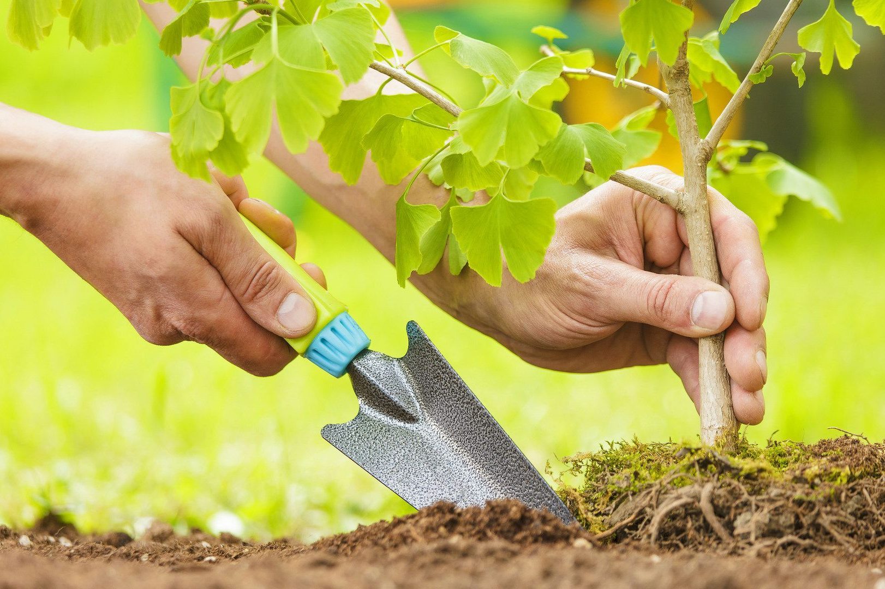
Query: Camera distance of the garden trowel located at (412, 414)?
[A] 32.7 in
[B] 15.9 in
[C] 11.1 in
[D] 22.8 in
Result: [D]
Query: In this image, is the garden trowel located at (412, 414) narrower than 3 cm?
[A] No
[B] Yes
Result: [A]
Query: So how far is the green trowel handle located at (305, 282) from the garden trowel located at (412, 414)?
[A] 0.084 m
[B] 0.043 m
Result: [A]
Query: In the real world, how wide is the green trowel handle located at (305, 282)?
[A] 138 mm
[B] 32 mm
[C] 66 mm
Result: [B]
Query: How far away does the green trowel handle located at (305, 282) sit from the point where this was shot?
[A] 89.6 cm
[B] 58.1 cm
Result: [B]
